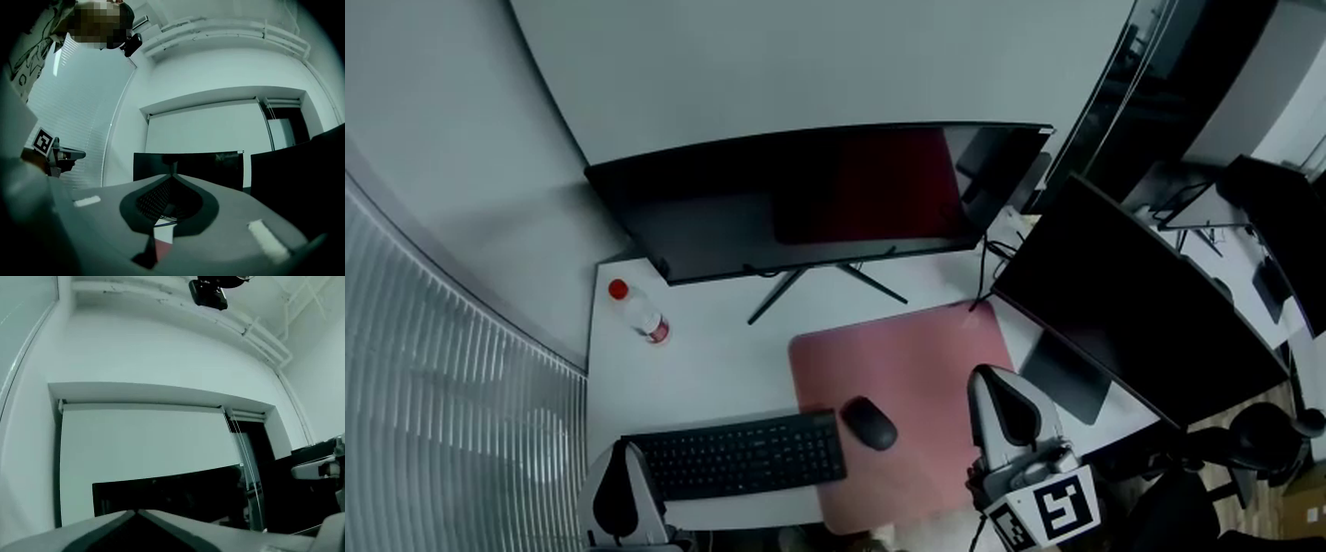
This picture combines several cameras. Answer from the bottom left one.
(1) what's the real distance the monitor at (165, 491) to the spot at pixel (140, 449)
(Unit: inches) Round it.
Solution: About 16 in
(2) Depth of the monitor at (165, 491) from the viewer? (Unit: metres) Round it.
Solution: About 0.39 m
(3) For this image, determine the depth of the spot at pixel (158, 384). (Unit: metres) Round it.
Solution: About 0.87 m
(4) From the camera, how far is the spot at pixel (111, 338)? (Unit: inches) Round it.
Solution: About 38 in
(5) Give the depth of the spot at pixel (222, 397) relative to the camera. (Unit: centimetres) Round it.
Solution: About 119 cm
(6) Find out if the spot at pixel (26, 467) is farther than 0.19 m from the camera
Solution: Yes
